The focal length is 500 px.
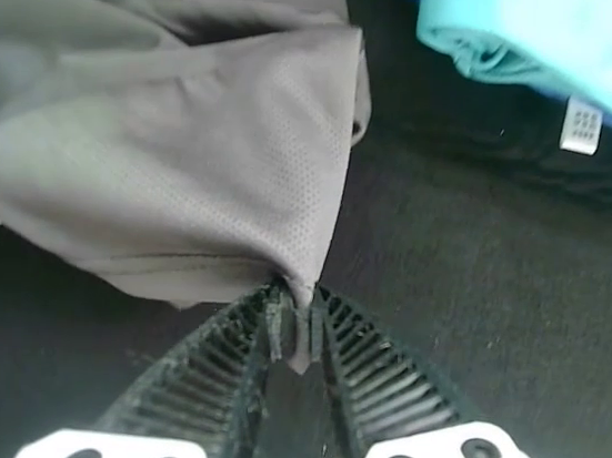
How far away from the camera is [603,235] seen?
0.216m

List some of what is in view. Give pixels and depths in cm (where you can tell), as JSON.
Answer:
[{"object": "white tag", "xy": [581, 124], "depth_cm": 18.5}, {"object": "grey shirt", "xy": [191, 168]}]

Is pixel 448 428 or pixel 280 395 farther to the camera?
pixel 280 395

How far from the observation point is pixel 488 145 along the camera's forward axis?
0.207 meters

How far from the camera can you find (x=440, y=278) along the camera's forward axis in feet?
0.695

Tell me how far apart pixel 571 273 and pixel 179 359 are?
0.181 meters

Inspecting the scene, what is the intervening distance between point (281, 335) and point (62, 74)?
116 mm

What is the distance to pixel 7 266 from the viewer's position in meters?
0.199

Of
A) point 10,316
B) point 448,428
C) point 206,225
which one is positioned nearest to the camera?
point 448,428

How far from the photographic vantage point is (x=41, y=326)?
0.202m

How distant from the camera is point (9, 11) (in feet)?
0.554

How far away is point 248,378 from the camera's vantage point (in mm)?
99

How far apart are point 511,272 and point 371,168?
2.97 inches

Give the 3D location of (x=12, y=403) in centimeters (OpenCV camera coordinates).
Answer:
(-11.6, 6.9, 20.5)

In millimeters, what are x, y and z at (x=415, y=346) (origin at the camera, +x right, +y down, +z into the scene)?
(47, 50, 214)

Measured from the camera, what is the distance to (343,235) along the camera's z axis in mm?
206

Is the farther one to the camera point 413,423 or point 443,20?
point 443,20

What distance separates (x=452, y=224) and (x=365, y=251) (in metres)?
0.038
